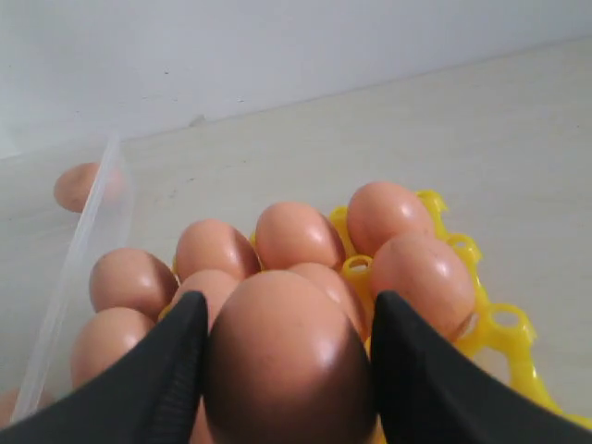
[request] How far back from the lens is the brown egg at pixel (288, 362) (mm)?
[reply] 94 mm
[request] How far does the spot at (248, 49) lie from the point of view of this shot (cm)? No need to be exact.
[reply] 50 cm
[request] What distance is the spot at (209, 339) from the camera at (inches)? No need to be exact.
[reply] 4 in
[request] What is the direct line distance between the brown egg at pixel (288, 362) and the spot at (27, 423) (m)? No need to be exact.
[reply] 0.05 m
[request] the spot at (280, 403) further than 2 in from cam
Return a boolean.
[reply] true
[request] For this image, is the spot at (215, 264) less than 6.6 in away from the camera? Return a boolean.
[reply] false
